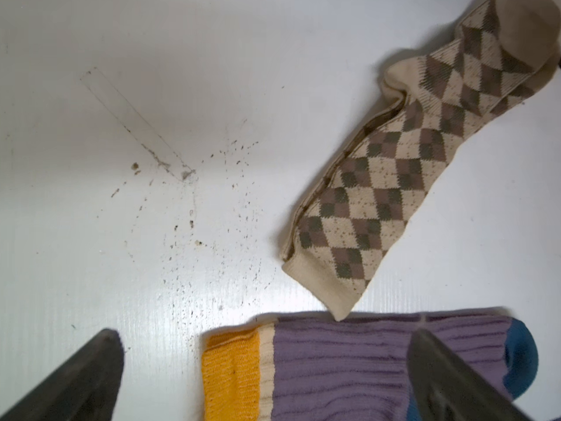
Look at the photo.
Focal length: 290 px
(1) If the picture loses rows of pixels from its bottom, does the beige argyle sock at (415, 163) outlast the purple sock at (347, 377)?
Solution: Yes
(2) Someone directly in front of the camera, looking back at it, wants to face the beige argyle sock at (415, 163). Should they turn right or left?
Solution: Left
